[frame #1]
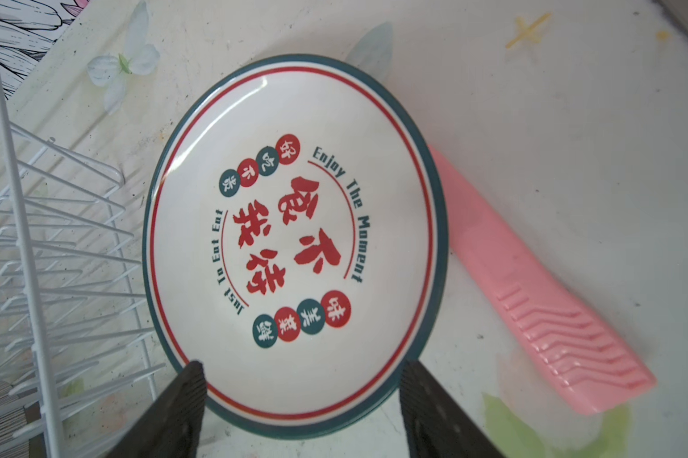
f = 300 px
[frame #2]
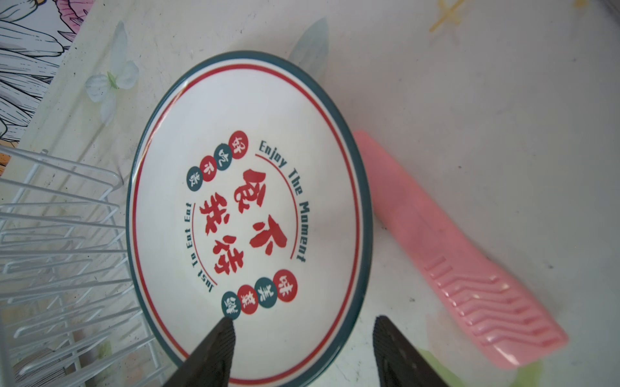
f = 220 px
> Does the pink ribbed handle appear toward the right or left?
right
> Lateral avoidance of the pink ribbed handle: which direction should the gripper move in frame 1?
left
